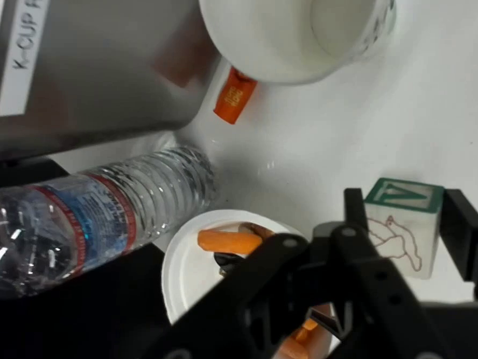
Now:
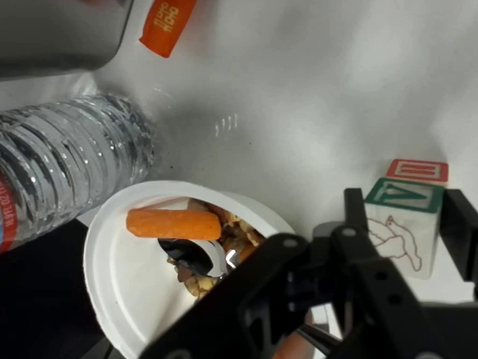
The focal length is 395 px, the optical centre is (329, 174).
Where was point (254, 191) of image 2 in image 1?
[289, 220]
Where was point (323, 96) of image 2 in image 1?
[341, 151]
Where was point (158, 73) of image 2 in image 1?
[221, 133]
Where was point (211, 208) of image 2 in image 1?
[256, 231]
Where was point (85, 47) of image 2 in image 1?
[176, 116]
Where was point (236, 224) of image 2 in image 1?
hidden
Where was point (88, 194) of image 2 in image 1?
[173, 219]
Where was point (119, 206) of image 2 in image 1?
[194, 227]
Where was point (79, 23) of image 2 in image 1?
[176, 101]
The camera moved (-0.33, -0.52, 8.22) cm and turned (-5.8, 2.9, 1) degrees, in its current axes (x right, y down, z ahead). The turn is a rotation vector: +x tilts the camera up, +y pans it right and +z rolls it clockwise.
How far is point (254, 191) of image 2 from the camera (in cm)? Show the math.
Same point in image 1: (289, 220)
Lens distortion: small
Without the rotation = (289, 220) rotated by (5.8, -2.9, -1) degrees = (269, 181)
Parallax in x = 269 - 254 = 15 px
Pixels from centre = 269 - 329 = -60 px
Depth = (focal length * move right - pixels from centre * move ahead) / parallax = (395 * (-0.33) - (-60) * 8.22) / 15 = (-130.35 - (-493.2)) / 15 = 362.85 / 15 = 24.2 cm
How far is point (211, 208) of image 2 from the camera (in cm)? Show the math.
Same point in image 1: (256, 231)
Lens distortion: small
Without the rotation = (256, 231) rotated by (5.8, -2.9, -1) degrees = (237, 192)
Parallax in x = 237 - 211 = 26 px
Pixels from centre = 237 - 329 = -92 px
Depth = (focal length * move right - pixels from centre * move ahead) / parallax = (395 * (-0.33) - (-92) * 8.22) / 26 = (-130.35 - (-756.24)) / 26 = 625.89 / 26 = 24.1 cm
